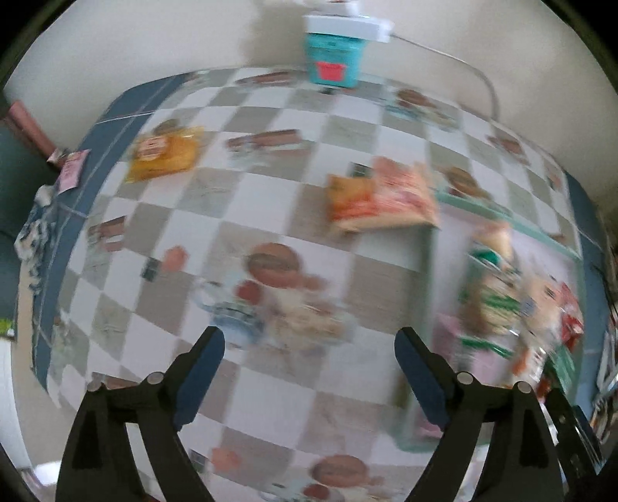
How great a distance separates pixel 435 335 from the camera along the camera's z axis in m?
0.17

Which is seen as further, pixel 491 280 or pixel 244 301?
pixel 244 301

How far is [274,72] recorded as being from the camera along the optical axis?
310 mm

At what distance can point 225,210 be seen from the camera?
227 mm

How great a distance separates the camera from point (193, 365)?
0.08 metres

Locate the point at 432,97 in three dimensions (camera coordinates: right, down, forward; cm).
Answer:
(20.8, -28.2, 28.3)

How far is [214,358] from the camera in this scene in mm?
94

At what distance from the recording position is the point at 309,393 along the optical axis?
0.18 meters

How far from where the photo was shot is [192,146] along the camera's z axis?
9.11 inches

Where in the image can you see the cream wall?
(153, 39)

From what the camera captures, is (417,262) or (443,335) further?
(417,262)

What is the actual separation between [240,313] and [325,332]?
0.07 m

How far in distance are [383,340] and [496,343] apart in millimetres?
101

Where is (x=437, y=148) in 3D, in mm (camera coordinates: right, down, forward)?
(168, -152, 248)

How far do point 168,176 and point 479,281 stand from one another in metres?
0.35

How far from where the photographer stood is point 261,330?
19.3 centimetres

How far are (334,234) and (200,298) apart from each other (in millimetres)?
138

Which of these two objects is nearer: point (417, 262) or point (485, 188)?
point (417, 262)
